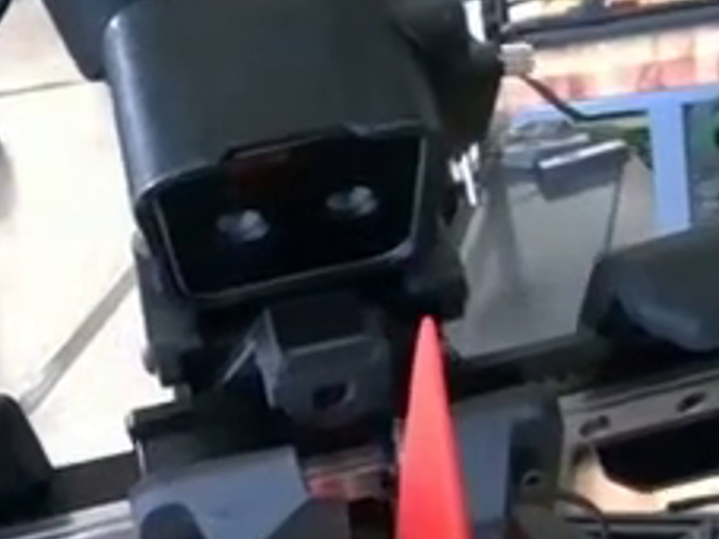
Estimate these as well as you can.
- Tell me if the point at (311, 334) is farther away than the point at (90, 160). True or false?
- false
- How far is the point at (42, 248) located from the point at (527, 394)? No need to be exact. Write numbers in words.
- three thousand eight hundred forty-three millimetres
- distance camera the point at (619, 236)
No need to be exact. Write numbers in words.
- two thousand five hundred eighty-nine millimetres
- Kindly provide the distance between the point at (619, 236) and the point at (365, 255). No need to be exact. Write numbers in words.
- two thousand four hundred eighty-seven millimetres
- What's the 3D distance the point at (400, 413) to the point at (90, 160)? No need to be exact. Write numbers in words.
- four thousand five hundred sixty-three millimetres
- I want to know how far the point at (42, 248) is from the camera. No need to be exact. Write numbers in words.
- three thousand eight hundred twenty-four millimetres
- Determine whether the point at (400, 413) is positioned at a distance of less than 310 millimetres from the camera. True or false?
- true
